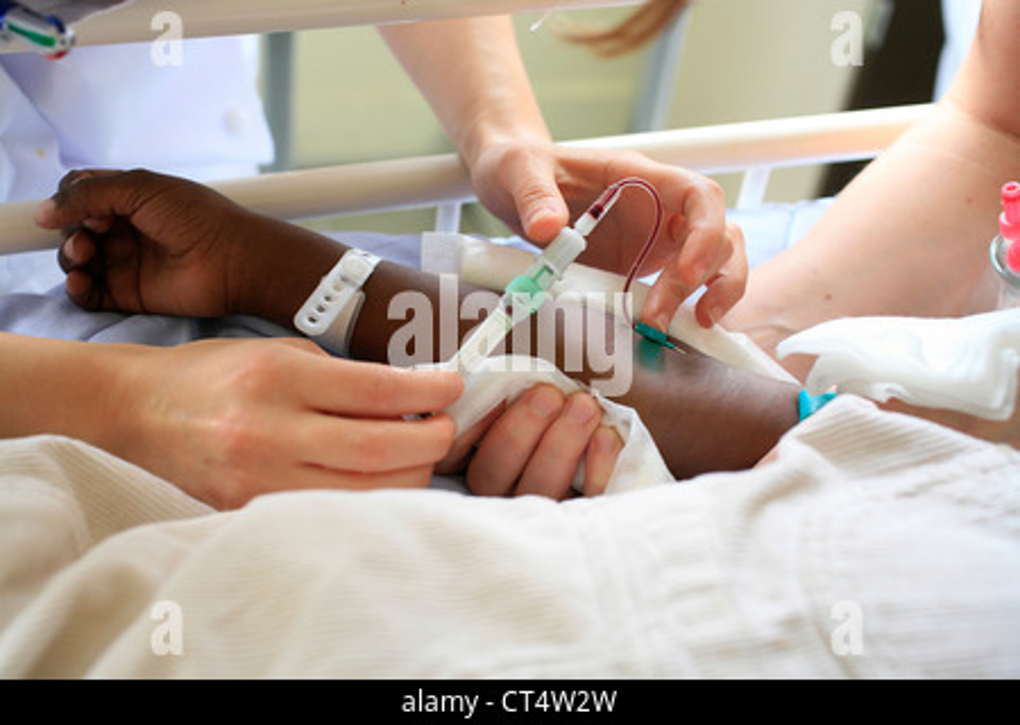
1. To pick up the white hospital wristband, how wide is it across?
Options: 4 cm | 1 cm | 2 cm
2 cm
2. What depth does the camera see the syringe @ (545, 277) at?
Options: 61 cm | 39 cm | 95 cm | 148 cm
61 cm
